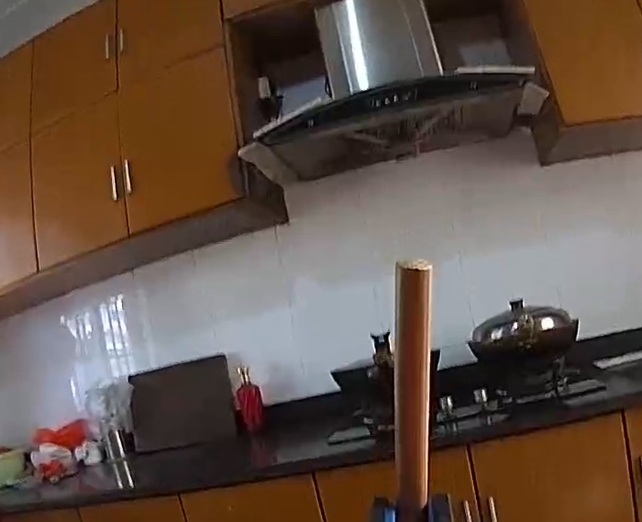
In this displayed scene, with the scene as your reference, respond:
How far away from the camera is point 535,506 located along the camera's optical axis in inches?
46.81

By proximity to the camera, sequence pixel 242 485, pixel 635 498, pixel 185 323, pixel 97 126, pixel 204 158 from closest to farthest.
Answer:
pixel 635 498 < pixel 242 485 < pixel 204 158 < pixel 97 126 < pixel 185 323

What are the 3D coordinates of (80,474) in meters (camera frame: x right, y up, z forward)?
(-0.906, -0.725, 1.834)

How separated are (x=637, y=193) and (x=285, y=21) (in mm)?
1351

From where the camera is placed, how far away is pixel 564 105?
4.897 ft

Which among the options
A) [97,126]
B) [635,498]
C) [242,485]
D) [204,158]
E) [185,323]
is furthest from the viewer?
[185,323]

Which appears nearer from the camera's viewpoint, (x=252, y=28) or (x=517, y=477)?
(x=517, y=477)

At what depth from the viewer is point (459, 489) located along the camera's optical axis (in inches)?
48.80

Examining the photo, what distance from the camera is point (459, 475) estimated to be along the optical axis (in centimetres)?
124.4

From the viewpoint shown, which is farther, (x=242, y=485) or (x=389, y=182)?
(x=389, y=182)

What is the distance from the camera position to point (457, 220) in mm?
1898

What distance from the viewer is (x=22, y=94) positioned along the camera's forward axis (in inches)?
78.08

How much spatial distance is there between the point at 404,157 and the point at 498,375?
2.754 feet

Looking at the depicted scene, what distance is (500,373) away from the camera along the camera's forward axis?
1529 mm

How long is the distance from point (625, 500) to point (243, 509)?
972mm

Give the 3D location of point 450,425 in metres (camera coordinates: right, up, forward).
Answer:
(0.313, -0.396, 1.308)

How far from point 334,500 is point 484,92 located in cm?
116.0

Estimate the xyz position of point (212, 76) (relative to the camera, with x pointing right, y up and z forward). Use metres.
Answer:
(-0.362, 0.604, 1.759)

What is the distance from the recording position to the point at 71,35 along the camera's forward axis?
1.959 m

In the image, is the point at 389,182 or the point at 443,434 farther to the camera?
the point at 389,182

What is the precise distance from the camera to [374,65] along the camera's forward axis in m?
1.697

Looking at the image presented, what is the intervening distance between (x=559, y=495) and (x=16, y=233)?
1.972 meters

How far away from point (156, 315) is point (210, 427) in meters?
0.495
